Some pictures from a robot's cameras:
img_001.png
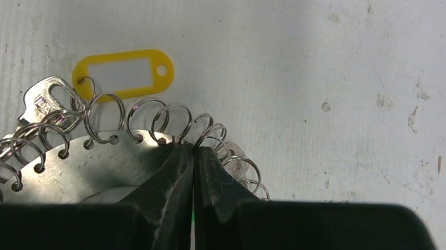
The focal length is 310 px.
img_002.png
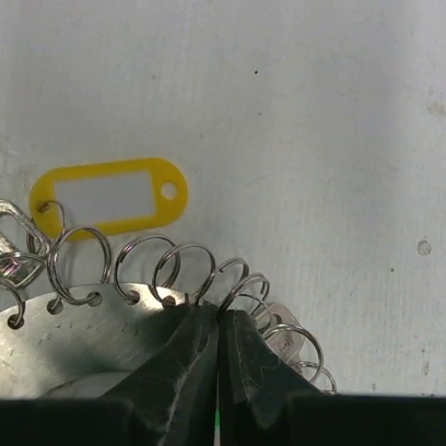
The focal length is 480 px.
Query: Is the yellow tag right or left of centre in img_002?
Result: left
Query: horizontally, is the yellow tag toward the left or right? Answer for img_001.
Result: left
